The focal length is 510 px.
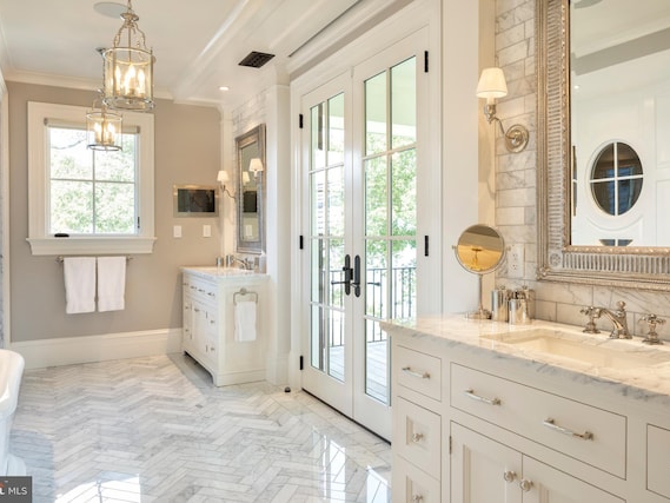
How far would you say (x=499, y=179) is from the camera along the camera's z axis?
7.56 feet

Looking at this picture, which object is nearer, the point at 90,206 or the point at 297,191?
the point at 297,191

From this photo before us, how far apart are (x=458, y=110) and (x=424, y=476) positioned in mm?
1557

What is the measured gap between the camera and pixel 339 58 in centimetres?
334

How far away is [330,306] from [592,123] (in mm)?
2107

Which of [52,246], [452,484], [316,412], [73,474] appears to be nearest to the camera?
[452,484]

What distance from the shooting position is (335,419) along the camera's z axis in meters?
3.34

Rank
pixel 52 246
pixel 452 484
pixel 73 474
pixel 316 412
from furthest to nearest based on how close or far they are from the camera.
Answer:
pixel 52 246
pixel 316 412
pixel 73 474
pixel 452 484

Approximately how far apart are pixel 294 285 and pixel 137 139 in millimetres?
2381

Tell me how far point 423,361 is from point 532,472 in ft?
1.77

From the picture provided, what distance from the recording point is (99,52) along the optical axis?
4062 mm

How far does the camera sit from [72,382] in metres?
4.21

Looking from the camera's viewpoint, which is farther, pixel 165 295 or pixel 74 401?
pixel 165 295

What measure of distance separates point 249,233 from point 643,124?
142 inches

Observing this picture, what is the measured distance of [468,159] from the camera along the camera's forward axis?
2332 millimetres

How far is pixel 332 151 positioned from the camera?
138 inches

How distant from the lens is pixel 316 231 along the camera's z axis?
3760 mm

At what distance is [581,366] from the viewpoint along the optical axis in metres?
1.33

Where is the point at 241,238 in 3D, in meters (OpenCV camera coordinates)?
(-0.90, -0.13, 4.97)

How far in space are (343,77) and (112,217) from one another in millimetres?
2844

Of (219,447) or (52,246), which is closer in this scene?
(219,447)

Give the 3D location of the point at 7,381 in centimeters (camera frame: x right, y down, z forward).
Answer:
(-139, 55, 216)

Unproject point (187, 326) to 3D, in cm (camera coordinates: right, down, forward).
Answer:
(-143, 73, 498)
